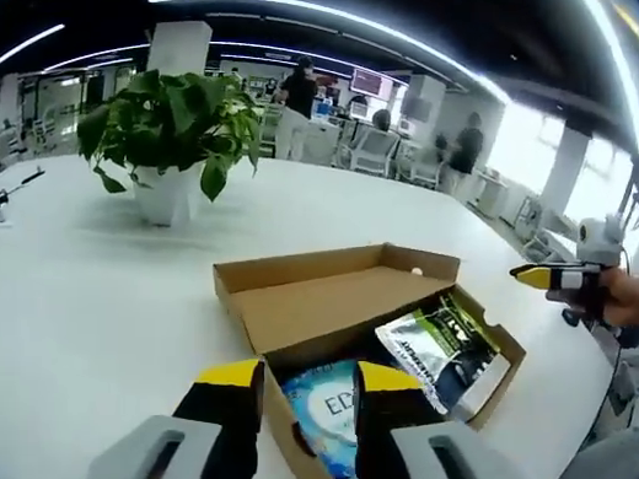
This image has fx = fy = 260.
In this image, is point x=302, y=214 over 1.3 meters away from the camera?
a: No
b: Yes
a
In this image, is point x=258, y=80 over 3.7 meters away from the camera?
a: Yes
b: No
a
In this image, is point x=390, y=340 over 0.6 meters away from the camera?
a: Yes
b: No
b
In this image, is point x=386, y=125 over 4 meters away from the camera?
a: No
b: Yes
a
